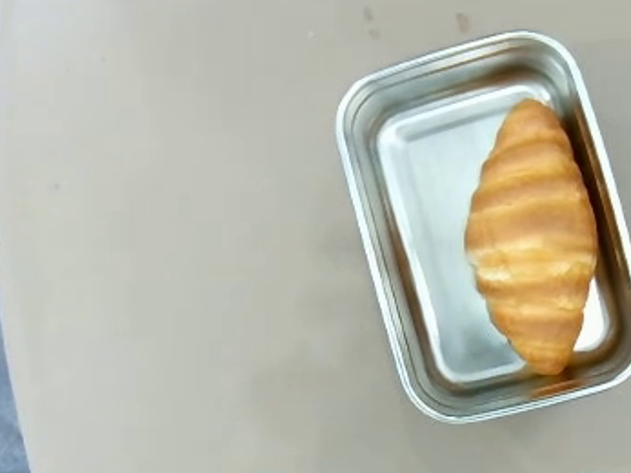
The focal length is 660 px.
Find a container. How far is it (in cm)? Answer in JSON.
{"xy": [417, 122], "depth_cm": 37.1}
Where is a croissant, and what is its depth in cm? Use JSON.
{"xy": [531, 235], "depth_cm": 32.2}
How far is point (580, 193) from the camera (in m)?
0.314
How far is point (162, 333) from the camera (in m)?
0.425
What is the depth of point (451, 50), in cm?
31.7
